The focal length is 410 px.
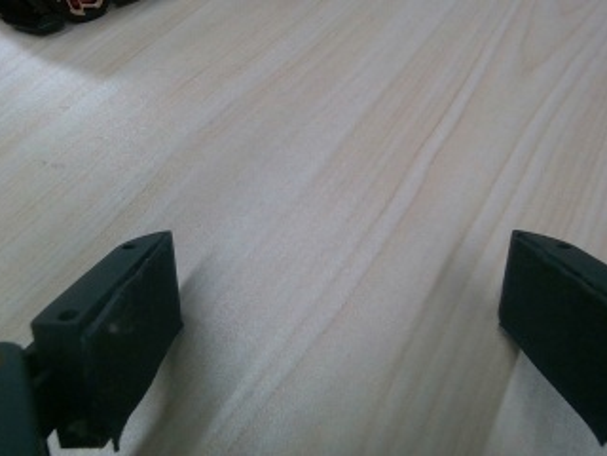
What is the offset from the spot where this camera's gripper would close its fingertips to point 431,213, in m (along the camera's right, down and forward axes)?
(0.028, -0.012, 0.006)

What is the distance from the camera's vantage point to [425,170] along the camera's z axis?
127 mm

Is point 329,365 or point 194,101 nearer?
point 329,365

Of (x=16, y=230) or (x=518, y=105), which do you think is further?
(x=518, y=105)

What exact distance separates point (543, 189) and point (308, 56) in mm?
91

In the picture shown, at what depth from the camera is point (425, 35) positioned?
0.157 metres

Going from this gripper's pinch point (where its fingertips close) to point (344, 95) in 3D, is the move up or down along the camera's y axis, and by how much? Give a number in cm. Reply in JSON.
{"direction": "up", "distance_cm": 5.3}

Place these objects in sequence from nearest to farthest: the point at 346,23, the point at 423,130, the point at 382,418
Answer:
the point at 382,418
the point at 423,130
the point at 346,23

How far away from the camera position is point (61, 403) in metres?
0.061

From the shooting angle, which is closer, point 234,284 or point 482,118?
point 234,284

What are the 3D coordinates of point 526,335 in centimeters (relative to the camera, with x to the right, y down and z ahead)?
(4.6, 2.2, 8.5)

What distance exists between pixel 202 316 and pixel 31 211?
60 mm

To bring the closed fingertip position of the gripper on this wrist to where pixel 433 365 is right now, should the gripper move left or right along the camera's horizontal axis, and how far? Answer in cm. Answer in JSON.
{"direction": "right", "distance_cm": 2.3}

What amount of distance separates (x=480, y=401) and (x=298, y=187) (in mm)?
73

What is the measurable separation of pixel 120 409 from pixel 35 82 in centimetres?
12.6

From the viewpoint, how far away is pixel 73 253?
11.1cm

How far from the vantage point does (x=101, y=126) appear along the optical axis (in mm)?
132

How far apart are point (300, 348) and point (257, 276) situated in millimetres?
22

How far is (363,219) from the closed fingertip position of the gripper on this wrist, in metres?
0.014

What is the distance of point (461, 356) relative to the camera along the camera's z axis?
10.1cm

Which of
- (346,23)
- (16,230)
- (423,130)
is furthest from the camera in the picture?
(346,23)

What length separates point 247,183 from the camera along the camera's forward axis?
4.85 inches

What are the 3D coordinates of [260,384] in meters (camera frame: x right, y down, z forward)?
(-0.010, 0.037, 0.096)

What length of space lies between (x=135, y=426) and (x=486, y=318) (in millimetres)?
88

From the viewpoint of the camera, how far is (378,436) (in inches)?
3.61

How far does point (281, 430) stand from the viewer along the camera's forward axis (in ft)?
0.301

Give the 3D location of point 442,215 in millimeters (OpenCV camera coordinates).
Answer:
(40, -4, 119)
